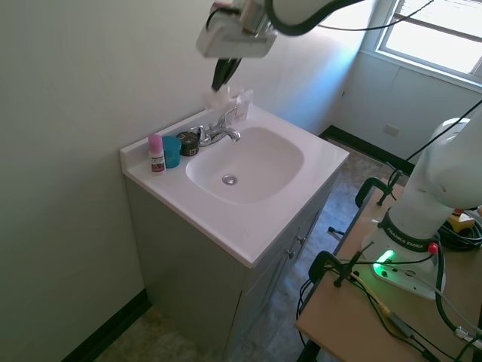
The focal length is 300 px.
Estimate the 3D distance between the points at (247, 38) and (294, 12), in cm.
19.5
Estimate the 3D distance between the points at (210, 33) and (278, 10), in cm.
15.7
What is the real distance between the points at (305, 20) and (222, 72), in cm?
26.5
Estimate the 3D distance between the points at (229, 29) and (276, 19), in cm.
13.2
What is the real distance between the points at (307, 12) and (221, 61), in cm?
26.6
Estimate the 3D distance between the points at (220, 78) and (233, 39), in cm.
10.9
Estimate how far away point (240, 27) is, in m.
0.593
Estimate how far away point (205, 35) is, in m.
0.579
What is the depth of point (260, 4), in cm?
55.7
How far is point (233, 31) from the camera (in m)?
0.594
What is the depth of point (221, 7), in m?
0.546
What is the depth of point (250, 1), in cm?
55.7
